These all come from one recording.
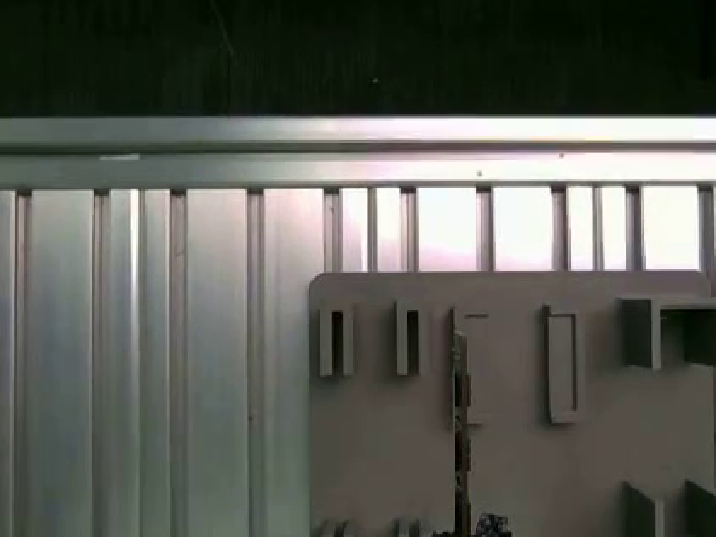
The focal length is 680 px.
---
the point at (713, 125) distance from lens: 0.340 metres
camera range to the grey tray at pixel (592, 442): 0.331 metres
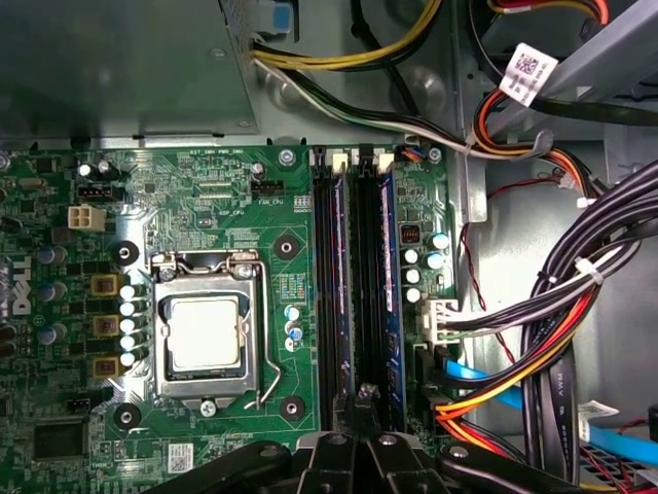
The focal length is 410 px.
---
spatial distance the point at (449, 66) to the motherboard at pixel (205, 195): 0.145 metres
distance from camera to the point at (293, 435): 0.189 metres
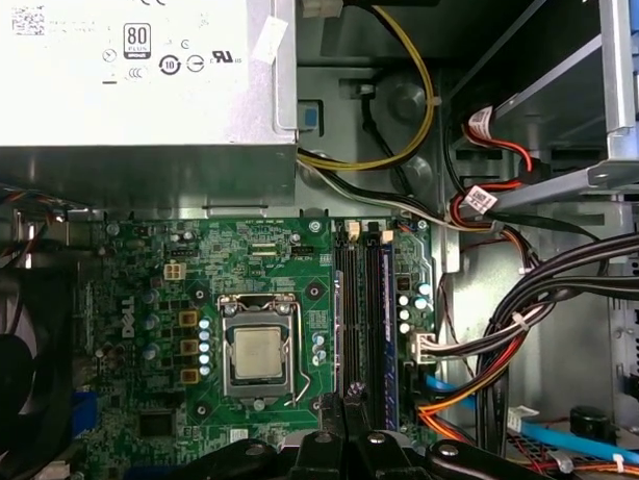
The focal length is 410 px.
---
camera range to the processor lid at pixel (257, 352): 0.262 metres
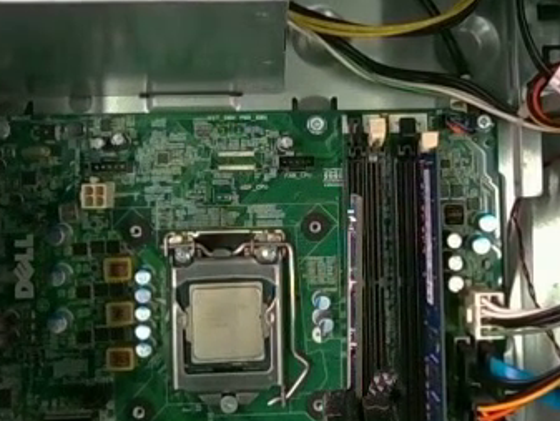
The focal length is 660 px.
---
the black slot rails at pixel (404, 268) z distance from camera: 0.275 metres
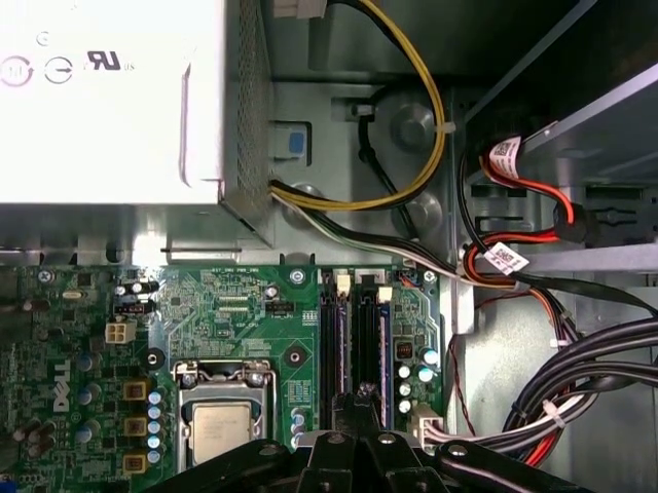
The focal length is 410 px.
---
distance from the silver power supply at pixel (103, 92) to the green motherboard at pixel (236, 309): 0.153 metres
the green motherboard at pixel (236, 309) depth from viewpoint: 0.220 metres
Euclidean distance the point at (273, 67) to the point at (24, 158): 0.169 metres
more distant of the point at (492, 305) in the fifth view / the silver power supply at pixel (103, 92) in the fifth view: The point at (492, 305) in the fifth view
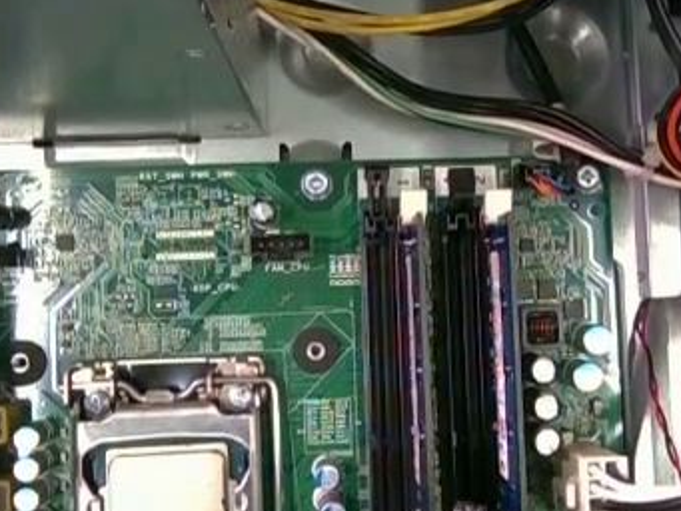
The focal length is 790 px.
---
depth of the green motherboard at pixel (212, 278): 0.209 metres
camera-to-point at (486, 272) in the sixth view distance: 0.196 metres
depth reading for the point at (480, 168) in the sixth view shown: 0.211 metres
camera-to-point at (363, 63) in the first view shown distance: 1.142 metres
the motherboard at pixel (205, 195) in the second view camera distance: 0.194 metres
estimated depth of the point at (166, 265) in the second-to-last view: 0.218 metres
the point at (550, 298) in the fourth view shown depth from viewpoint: 0.295 metres
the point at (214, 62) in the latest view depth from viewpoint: 0.150 metres
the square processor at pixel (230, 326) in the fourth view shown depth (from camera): 0.277 metres
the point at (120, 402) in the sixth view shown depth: 0.204 metres
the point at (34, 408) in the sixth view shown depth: 0.207 metres
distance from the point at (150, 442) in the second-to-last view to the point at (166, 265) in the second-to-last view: 0.091 metres
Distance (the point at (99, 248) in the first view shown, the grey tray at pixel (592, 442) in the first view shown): 0.270 metres
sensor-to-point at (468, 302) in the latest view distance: 0.199 metres
